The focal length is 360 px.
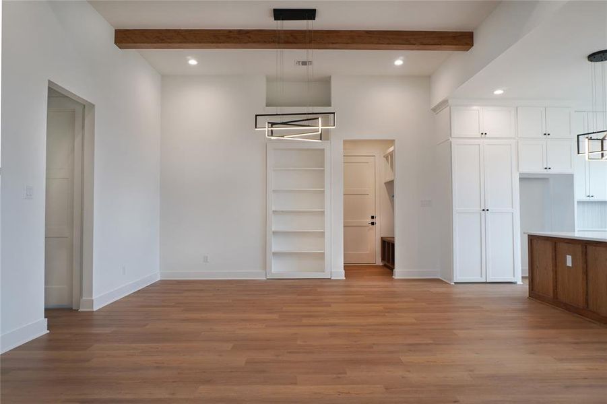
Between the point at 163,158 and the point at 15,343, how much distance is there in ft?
13.0

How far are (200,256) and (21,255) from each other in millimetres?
3351

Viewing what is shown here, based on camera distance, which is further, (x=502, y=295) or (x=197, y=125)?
(x=197, y=125)

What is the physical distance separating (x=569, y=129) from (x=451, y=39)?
283cm

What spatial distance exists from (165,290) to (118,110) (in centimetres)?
271

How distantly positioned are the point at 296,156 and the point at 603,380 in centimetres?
534

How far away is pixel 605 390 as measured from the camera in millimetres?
2396

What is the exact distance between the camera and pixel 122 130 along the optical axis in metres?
5.20

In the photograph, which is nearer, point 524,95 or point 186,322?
point 186,322

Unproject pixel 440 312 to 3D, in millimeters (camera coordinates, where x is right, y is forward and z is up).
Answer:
(1616, 4281, -1295)

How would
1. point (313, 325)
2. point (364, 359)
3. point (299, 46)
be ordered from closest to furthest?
point (364, 359)
point (313, 325)
point (299, 46)

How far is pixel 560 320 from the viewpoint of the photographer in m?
3.95

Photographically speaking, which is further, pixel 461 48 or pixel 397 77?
pixel 397 77

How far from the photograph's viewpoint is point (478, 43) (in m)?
4.95

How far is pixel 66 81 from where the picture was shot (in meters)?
3.98

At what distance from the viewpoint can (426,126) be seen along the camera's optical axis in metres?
6.72

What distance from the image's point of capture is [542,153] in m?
6.12

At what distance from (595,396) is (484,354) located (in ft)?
2.54

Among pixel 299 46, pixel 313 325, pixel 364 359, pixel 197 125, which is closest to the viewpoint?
pixel 364 359

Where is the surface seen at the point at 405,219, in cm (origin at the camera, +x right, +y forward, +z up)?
(185, 662, -32)

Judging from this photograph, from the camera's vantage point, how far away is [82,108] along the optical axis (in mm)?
4531

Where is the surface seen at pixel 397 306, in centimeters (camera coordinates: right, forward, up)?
(118, 457, -131)

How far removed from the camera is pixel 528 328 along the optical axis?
12.0 ft
